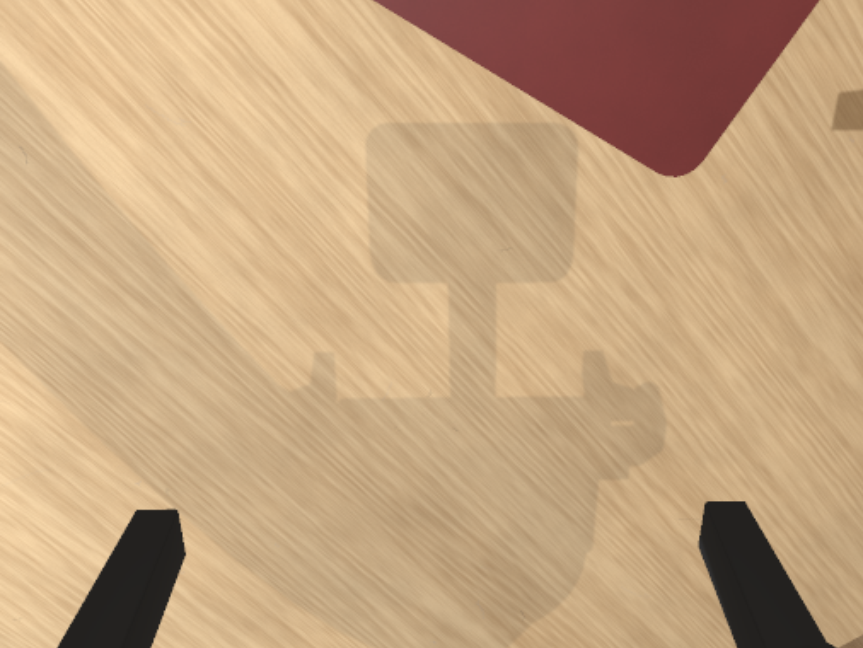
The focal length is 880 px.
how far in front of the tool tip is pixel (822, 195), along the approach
approximately 0.199 metres
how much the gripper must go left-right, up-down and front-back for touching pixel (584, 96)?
right by 0.051 metres, up by 0.025 metres and forward by 0.200 metres
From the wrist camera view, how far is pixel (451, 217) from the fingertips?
approximately 0.202 metres
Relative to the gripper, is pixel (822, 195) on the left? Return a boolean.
false
